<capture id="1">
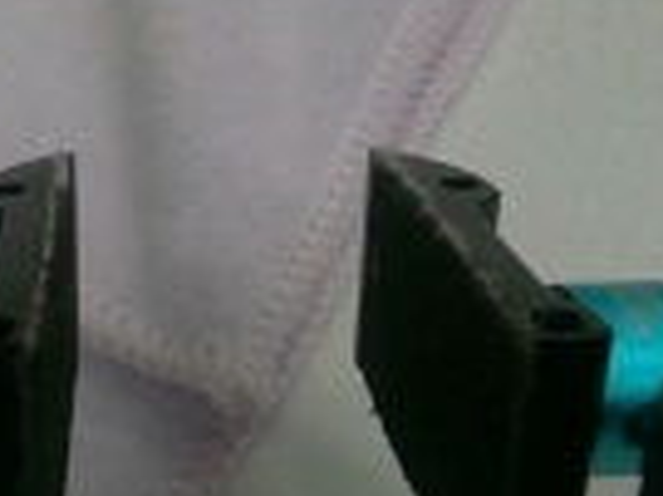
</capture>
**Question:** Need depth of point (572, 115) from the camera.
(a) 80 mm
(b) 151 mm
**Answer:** (b)

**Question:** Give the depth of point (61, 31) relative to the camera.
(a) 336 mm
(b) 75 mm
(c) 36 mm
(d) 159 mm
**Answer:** (d)

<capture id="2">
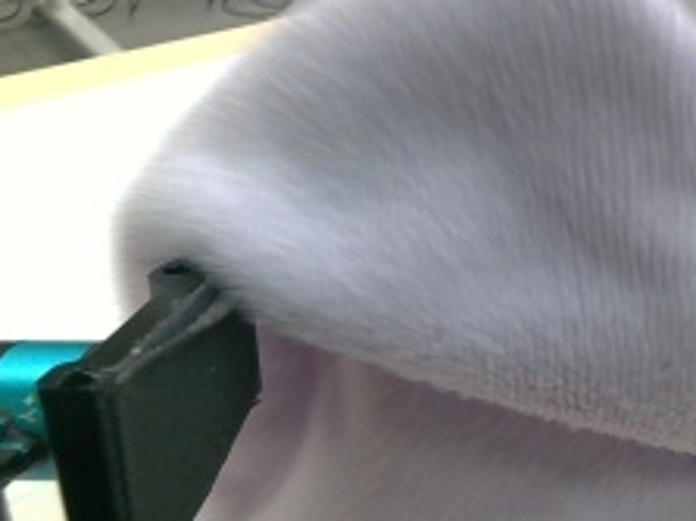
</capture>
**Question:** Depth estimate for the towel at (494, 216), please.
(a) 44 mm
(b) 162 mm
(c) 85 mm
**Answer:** (c)

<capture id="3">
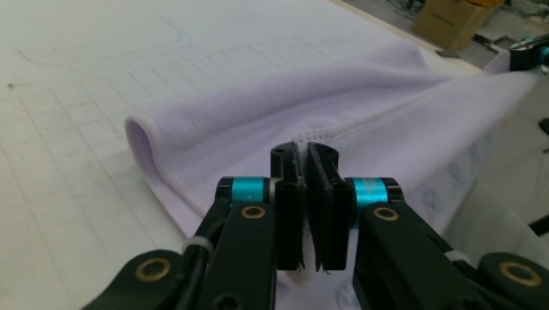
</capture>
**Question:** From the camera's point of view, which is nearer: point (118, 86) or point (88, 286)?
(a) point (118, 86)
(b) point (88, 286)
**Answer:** (b)

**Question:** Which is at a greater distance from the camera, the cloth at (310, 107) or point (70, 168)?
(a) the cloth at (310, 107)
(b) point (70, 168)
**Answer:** (a)

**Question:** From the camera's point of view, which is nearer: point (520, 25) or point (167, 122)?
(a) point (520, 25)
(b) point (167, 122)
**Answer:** (b)

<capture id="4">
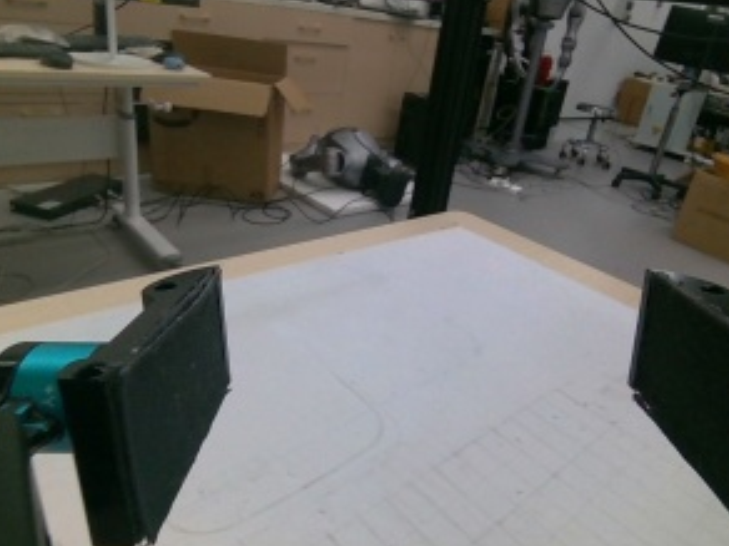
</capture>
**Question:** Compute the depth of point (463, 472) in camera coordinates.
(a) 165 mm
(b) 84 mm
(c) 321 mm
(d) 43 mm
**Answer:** (c)

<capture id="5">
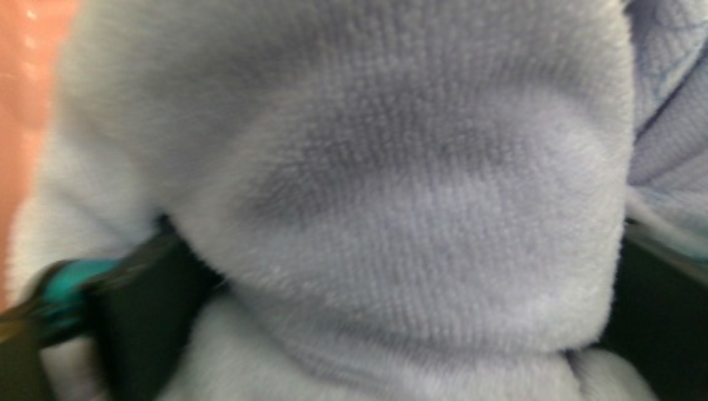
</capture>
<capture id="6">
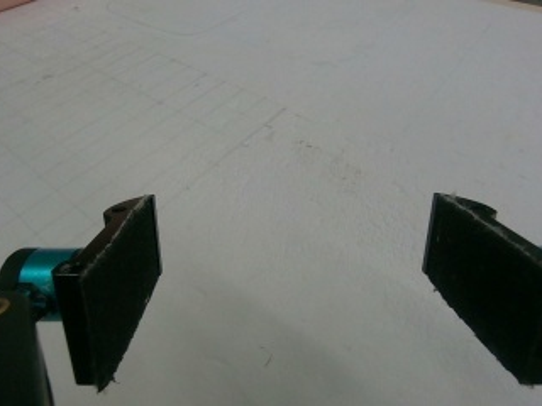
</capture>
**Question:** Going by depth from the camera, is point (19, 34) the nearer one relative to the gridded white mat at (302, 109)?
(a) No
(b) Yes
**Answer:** (a)

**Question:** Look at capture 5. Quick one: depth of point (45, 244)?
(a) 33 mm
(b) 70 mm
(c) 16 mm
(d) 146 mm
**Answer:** (b)

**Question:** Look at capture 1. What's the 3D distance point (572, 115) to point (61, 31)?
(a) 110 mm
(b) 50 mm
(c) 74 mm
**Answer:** (c)

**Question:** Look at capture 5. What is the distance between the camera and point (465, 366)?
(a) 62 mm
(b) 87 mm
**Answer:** (a)

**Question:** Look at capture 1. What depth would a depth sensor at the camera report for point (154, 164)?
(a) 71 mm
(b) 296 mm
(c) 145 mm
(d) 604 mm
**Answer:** (c)

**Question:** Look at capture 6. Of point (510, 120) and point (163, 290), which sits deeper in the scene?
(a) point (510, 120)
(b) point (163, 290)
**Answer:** (a)

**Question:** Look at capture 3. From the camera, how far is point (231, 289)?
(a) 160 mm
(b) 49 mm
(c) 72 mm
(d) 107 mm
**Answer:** (b)

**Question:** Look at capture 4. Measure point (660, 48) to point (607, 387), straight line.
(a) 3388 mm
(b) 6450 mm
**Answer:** (a)

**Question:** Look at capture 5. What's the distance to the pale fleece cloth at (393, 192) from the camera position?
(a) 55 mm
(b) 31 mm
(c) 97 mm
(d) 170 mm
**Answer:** (a)

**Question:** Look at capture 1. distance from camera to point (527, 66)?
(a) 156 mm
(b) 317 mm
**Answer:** (a)

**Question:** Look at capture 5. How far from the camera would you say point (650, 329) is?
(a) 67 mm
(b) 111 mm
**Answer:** (a)

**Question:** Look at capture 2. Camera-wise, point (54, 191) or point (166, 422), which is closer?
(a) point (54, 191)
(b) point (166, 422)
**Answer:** (b)

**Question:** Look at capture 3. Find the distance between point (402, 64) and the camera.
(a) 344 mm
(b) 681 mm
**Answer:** (a)

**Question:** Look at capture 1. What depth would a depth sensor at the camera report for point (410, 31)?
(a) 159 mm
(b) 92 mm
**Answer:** (a)

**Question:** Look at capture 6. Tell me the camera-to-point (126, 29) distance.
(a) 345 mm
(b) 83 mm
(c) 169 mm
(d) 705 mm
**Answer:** (a)

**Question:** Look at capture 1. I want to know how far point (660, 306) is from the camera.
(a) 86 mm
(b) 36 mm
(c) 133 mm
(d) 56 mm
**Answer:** (a)

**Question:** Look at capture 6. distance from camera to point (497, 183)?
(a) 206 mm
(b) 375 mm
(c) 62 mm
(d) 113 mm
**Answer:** (a)

